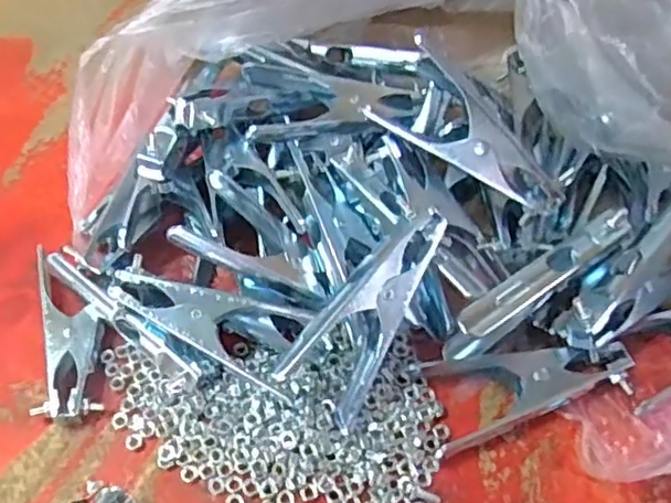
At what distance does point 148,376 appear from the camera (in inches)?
16.66

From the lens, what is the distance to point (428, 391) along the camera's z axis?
42.7cm

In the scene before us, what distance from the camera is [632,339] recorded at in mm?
459

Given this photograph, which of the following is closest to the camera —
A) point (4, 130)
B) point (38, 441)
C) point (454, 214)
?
point (38, 441)

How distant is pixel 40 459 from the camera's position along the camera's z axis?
0.39 meters

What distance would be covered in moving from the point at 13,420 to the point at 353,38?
0.43m

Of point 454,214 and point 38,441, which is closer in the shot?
point 38,441

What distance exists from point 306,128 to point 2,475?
12.15 inches

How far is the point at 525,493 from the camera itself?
0.40 metres

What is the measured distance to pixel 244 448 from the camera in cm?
39.4

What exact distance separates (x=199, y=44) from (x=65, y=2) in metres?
0.28

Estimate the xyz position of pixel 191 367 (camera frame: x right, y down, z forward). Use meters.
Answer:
(-0.090, 0.073, 0.404)

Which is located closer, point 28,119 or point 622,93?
point 622,93

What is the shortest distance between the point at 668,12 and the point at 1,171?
0.48 meters

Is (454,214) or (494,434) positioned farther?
(454,214)

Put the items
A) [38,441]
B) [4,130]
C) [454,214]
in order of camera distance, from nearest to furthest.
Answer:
[38,441]
[454,214]
[4,130]

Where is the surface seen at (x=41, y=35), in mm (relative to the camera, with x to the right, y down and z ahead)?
(-289, -211, 639)

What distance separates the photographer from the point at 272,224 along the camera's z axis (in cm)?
43.9

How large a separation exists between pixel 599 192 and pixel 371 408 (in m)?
0.23

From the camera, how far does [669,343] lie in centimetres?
45.9

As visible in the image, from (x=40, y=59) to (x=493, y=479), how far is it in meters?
0.53

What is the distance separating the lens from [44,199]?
0.51 metres

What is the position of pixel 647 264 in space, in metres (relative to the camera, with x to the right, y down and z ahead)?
(0.190, 0.009, 0.439)
